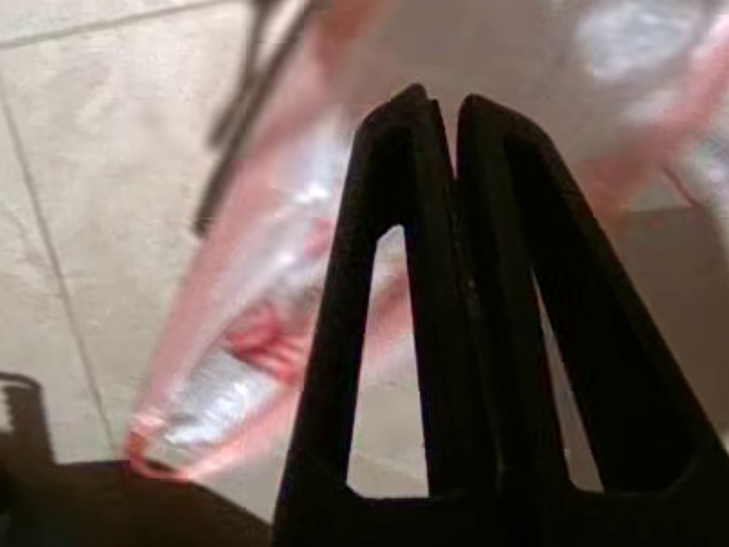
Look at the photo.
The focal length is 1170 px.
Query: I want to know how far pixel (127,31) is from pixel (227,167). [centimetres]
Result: Approximately 9 cm.
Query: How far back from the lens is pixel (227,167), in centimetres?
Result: Somewhere near 64 cm.
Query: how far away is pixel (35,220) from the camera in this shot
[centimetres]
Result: 65 cm.
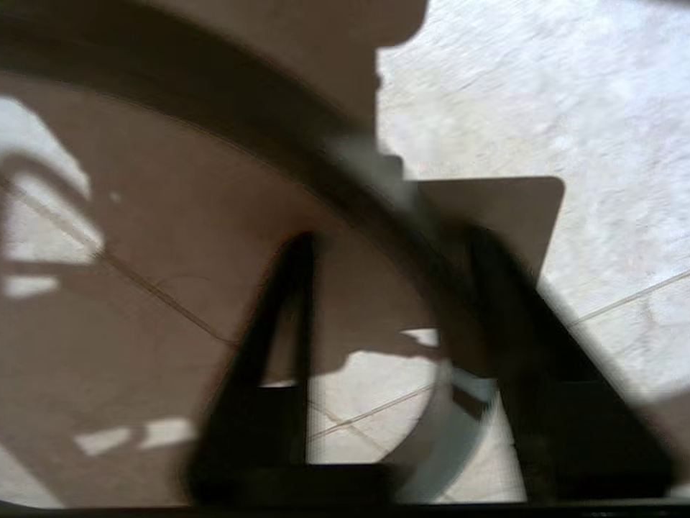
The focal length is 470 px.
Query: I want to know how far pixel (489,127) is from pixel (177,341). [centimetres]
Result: Approximately 12 cm.
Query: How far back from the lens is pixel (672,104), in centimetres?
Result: Somewhere near 12 cm.
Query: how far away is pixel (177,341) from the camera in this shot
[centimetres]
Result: 16 cm.
